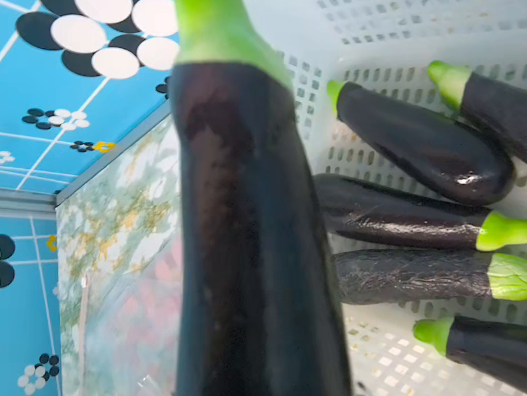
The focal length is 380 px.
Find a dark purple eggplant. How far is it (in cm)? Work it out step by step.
Position in the image: (460, 164)
Opposite edges: (331, 98), (509, 187)
Size in pixels = sqrt((509 - 331)^2 + (187 - 98)^2) = 199 px
Actual size ≈ 13.2 cm
Depth = focal length * actual size / size in pixels = 380 * 13.2 / 199 = 25.2 cm
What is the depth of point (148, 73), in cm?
50.2
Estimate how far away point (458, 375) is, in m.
0.237
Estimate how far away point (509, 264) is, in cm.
22.6
